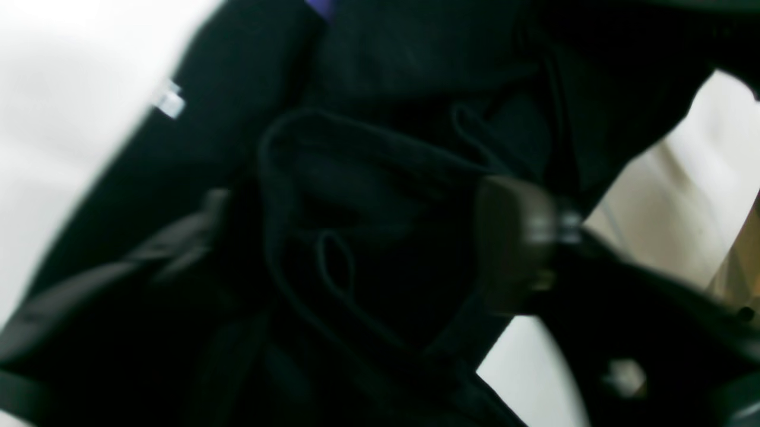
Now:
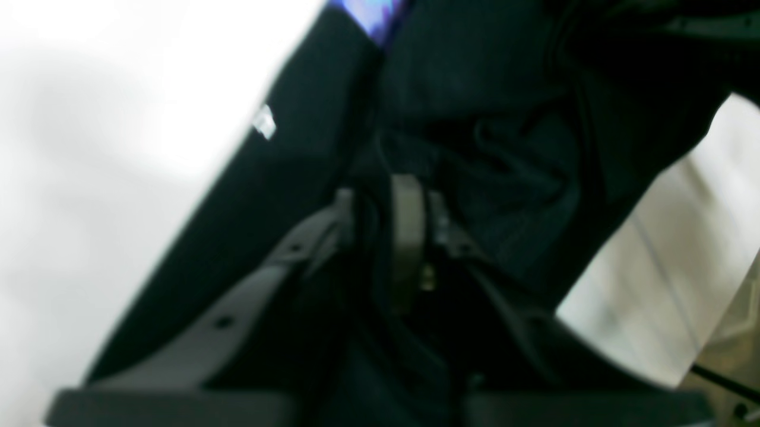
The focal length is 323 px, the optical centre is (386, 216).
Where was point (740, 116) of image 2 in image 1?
[718, 93]
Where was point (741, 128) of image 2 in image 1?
[719, 106]
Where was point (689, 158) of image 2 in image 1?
[665, 141]
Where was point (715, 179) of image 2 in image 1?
[691, 162]
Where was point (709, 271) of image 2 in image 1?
[682, 260]
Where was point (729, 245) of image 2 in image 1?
[703, 231]
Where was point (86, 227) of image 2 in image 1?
out of view
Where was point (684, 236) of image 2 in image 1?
[658, 224]
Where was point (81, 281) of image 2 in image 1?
out of view
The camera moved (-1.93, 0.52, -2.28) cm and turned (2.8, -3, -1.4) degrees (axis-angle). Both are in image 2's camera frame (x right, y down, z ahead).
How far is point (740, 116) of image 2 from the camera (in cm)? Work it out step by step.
Match in image 1: (718, 93)
Lens distortion: too large to triangulate
Depth by eye ≈ 21.3 cm
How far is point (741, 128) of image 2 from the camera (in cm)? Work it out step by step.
Match in image 1: (719, 106)
Lens distortion: too large to triangulate
Depth by eye ≈ 21.5 cm
